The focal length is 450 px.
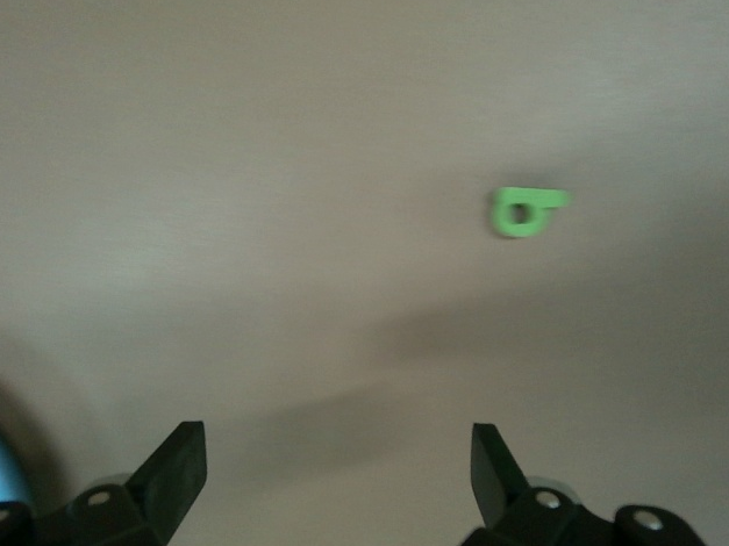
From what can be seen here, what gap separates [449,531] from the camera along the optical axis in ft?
0.836

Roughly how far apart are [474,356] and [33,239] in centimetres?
24.9

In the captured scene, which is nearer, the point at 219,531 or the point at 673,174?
the point at 673,174

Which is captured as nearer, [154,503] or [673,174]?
[154,503]

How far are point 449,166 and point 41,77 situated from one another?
0.216 meters

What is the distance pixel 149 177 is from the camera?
0.238 metres

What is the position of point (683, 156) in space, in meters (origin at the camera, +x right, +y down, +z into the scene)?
(0.156, -0.057, 0.218)

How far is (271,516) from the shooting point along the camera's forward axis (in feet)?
0.856

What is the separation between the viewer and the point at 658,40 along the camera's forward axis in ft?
0.693

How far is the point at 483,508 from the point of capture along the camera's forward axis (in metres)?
0.133

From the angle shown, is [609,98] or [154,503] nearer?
[154,503]

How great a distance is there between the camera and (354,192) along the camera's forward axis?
231 mm

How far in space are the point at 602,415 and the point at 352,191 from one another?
7.05 inches

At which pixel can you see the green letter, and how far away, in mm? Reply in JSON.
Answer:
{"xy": [526, 210], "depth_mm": 223}

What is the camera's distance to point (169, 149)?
23.5 cm

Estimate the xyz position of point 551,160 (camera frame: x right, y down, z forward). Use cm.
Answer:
(9.3, -5.6, 22.2)

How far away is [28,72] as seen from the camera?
0.769ft

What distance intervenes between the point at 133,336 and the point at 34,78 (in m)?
0.144
